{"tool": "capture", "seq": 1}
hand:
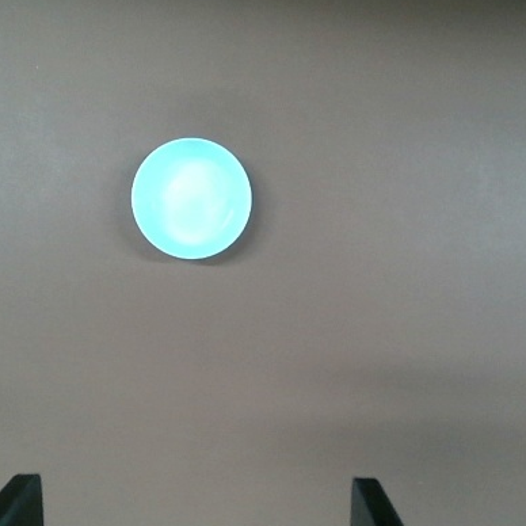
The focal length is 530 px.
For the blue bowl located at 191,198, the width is 12.7 centimetres.
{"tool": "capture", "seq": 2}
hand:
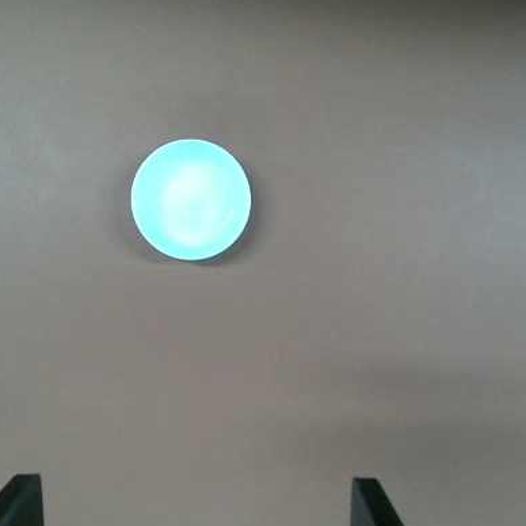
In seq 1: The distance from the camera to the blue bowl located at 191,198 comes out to 56.5 centimetres.
